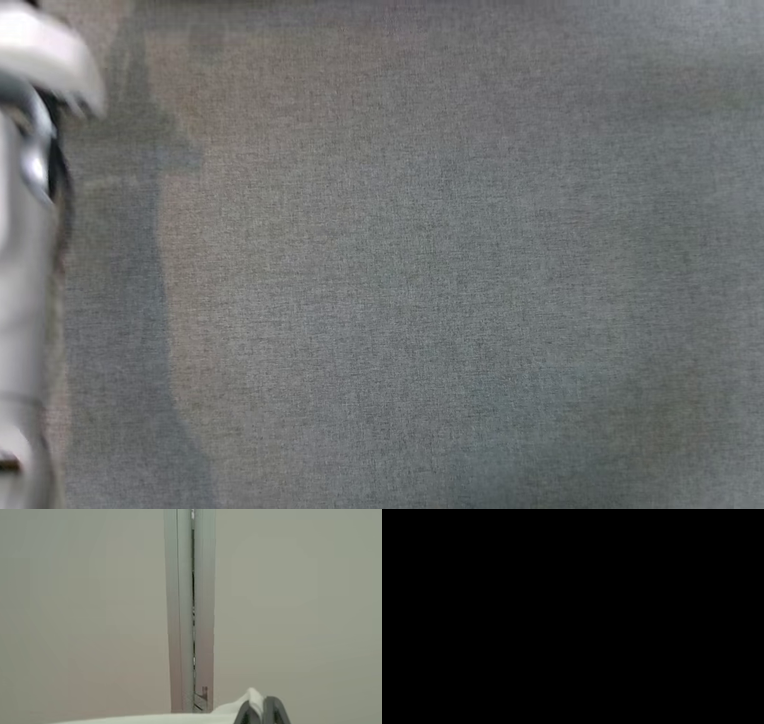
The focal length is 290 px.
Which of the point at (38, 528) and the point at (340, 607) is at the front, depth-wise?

The point at (340, 607).

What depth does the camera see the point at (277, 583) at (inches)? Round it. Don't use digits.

Seventeen inches.

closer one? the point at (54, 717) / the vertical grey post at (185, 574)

The vertical grey post at (185, 574).

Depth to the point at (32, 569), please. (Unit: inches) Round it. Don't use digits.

Twenty-one inches.

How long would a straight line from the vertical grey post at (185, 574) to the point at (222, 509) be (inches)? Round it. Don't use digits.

Four inches.

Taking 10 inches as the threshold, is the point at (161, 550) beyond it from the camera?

Yes.

